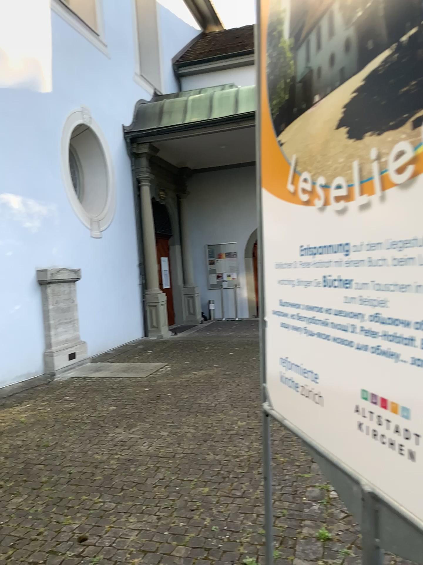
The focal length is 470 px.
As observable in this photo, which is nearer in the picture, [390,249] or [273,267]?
[390,249]

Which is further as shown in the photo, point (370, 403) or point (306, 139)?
point (306, 139)

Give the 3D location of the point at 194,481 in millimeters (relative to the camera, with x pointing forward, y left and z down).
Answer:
(3059, 109, 1335)

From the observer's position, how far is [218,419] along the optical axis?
173 inches

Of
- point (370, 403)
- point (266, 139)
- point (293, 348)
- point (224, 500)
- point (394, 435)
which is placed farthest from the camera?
point (224, 500)

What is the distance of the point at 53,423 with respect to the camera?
15.2 ft

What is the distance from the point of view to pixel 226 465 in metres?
3.28

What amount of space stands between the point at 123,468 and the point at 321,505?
1442 millimetres

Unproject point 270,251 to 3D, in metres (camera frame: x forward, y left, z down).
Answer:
(1.06, -0.14, -0.06)

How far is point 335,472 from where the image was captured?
83 centimetres

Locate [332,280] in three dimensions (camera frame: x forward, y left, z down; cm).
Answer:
(84, -22, 1)

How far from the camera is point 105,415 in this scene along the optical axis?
15.7 ft

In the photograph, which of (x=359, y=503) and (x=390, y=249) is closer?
(x=390, y=249)

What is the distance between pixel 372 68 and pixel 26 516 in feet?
9.65

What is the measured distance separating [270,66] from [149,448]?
331 centimetres

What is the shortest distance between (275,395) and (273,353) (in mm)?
95

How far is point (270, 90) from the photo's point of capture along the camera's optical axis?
1042 mm

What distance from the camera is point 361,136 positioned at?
0.74m

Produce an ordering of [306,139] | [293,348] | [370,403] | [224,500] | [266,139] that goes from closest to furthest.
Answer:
[370,403] < [306,139] < [293,348] < [266,139] < [224,500]

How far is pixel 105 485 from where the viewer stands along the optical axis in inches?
121

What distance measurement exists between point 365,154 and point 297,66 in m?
0.31

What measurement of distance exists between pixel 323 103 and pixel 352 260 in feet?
0.95

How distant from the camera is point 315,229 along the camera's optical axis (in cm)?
89
